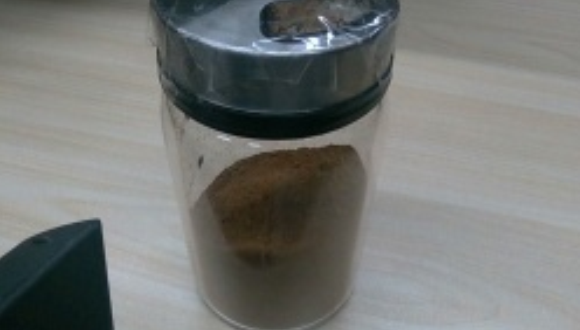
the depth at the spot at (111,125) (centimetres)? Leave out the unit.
28.0
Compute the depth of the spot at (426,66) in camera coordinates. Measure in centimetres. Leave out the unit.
32.7
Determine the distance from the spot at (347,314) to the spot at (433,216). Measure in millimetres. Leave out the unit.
68
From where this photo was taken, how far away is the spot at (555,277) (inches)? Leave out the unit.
8.3
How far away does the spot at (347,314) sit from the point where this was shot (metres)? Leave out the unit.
0.197
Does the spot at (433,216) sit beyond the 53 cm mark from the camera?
Nope
